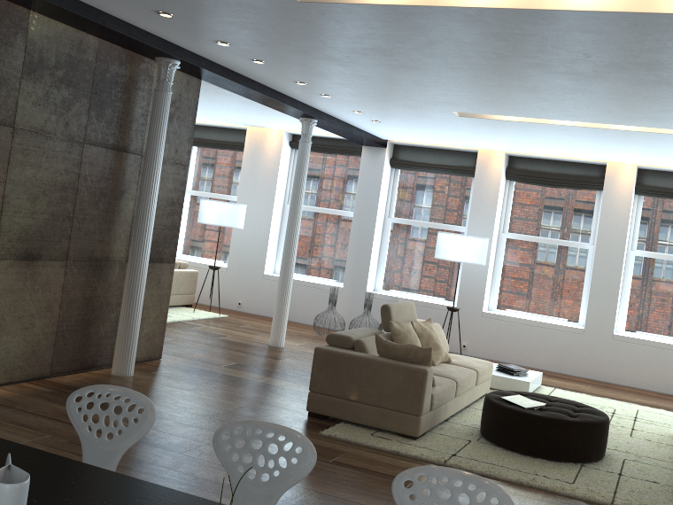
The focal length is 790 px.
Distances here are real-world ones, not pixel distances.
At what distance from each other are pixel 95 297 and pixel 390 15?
12.6ft

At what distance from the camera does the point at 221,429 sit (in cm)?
306

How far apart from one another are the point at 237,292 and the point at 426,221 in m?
3.32

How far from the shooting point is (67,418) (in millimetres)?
5712

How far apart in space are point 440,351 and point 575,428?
6.23 ft

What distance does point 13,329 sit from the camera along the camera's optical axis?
6375 millimetres

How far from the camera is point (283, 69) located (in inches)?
290

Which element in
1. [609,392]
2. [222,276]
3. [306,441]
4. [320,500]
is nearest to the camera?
[306,441]

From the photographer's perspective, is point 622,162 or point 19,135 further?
point 622,162

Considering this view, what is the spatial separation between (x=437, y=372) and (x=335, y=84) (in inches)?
117

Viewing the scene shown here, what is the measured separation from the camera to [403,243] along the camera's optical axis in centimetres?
1217

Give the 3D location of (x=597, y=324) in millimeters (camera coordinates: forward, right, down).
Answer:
(10650, 3584, 994)

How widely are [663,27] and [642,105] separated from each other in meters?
2.35

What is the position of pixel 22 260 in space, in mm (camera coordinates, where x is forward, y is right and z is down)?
(6347, -2464, 62)

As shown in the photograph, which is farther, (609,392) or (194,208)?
(194,208)

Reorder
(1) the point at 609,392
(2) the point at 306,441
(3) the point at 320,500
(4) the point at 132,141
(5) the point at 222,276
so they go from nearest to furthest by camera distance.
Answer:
(2) the point at 306,441 → (3) the point at 320,500 → (4) the point at 132,141 → (1) the point at 609,392 → (5) the point at 222,276

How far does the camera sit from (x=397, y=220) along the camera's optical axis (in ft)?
40.1

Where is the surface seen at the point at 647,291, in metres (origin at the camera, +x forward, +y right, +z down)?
(10.70, 4.32, 0.55)

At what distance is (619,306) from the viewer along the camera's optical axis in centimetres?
1085

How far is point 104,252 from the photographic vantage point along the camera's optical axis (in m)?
7.19

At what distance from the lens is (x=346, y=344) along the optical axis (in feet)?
22.0

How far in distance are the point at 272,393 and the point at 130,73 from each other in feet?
10.4

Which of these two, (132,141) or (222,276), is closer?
(132,141)
